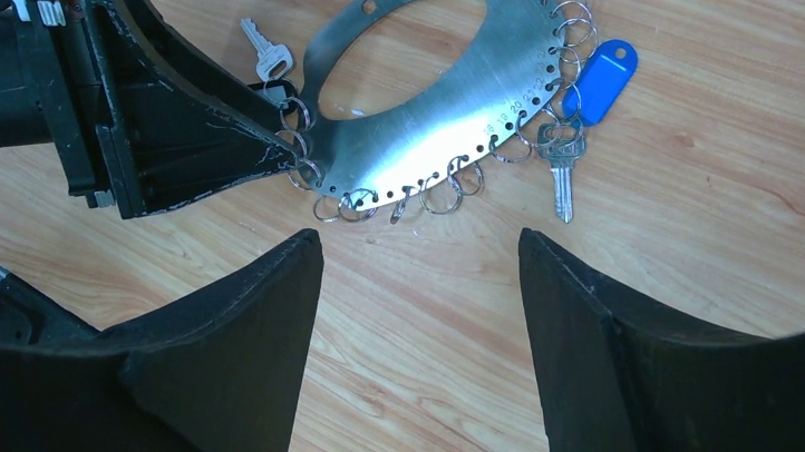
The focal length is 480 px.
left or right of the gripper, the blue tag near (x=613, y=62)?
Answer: That's right.
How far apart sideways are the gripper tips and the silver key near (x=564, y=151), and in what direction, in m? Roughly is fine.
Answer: Something like 0.08 m right.
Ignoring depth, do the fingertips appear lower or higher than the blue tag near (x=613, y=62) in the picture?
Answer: In the picture, the fingertips appear lower than the blue tag near (x=613, y=62).
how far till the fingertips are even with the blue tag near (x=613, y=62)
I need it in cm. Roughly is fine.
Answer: Around 12 cm forward.
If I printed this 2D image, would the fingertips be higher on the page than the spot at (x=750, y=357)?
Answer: Yes.
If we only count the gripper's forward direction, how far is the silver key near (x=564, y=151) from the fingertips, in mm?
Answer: 91 mm forward.
